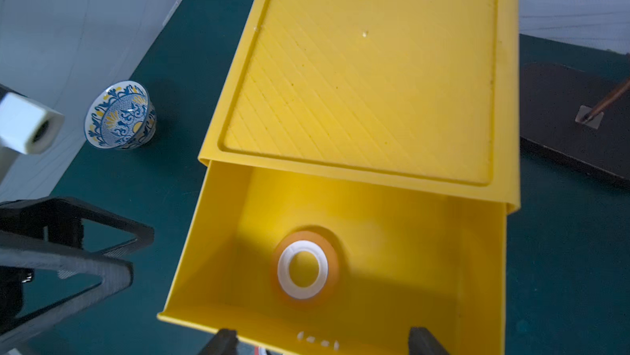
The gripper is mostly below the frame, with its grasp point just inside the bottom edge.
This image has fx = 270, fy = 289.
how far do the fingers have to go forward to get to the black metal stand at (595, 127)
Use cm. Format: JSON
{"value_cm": 27.4}
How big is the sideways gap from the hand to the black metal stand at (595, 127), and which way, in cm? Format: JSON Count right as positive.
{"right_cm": 34.9}
